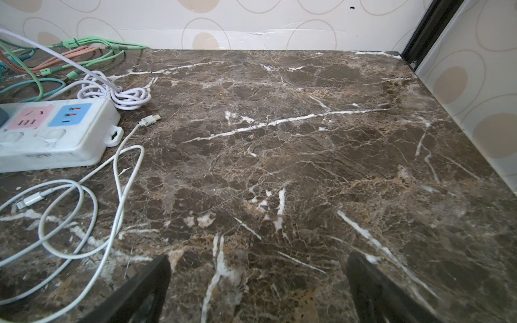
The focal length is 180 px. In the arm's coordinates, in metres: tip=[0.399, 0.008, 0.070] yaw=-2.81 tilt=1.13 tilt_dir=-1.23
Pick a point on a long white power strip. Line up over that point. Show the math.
Long white power strip: pixel (52, 133)
Going straight down, the gripper lands at: (259, 279)
Offset right in the image ≈ -0.210 m
Offset up in the image ≈ 0.111 m
Image right, in the arm's axes = (cos(yaw), sin(yaw)) = (cos(-2.81), sin(-2.81)) = (-0.946, -0.326)
Image up, in the arm's axes = (-sin(yaw), cos(yaw)) = (0.326, -0.946)
Move = offset right × image right + offset up × image up = -0.210 × (-0.946, -0.326) + 0.111 × (0.326, -0.946) = (0.235, -0.037) m
Goal = tip + move = (0.399, 0.008) + (0.235, -0.037) = (0.634, -0.029) m
Length of the move = √(0.235² + (-0.037)²) = 0.238 m
Already lined up (within 0.02 m)? 0.238 ≥ 0.02, so no
